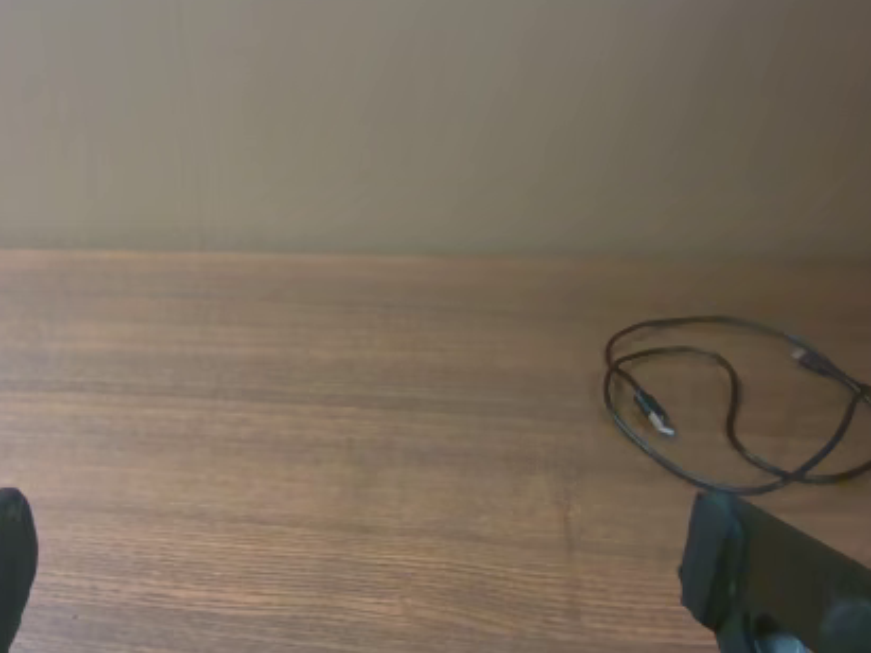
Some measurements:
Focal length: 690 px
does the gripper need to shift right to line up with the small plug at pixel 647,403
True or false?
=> True.
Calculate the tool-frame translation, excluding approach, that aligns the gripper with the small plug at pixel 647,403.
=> Right by 16.8 cm, down by 17.6 cm.
